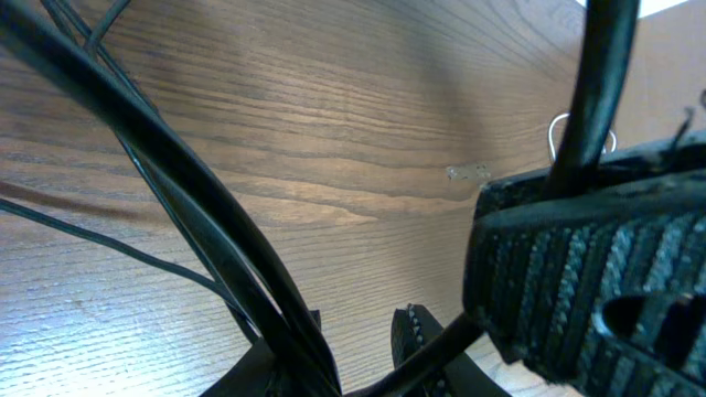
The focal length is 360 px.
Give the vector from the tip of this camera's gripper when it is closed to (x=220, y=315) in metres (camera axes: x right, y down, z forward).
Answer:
(-0.086, 0.041, 0.134)

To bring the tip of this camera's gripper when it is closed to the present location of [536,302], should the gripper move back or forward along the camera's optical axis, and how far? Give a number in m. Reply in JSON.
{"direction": "back", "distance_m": 0.056}

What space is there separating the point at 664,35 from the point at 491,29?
18.11 inches

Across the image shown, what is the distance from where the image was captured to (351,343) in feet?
0.959

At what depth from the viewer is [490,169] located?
42.6cm

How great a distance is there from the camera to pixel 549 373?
0.041 metres

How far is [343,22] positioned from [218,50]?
0.114m

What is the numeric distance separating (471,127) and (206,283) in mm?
318

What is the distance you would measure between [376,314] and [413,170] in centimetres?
13.7

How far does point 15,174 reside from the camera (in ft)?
0.563

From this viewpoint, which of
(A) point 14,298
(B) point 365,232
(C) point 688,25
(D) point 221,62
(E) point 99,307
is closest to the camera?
(A) point 14,298

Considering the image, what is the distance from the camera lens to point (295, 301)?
77mm

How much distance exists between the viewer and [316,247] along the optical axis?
10.82 inches

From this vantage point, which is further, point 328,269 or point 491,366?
point 491,366

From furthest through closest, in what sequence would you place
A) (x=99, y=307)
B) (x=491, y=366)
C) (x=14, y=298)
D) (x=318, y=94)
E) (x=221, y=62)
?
(x=491, y=366), (x=318, y=94), (x=221, y=62), (x=99, y=307), (x=14, y=298)

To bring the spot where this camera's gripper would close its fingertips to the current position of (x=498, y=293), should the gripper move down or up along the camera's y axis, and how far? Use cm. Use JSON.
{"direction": "up", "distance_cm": 2.3}

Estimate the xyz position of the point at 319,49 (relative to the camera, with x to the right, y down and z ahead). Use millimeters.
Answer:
(-28, -119, 282)

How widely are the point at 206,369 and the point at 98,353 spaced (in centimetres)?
6.0

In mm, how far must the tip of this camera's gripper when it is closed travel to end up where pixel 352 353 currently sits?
218

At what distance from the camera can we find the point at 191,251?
220mm

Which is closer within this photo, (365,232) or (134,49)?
(134,49)

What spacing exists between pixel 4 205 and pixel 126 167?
53mm

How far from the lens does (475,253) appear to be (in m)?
0.043

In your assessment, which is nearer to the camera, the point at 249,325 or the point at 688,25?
the point at 249,325

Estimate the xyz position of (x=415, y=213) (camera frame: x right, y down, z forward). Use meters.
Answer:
(0.057, 0.014, 0.344)

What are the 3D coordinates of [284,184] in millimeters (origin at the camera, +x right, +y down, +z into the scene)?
(-52, -10, 260)

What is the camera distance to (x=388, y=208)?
0.323 metres
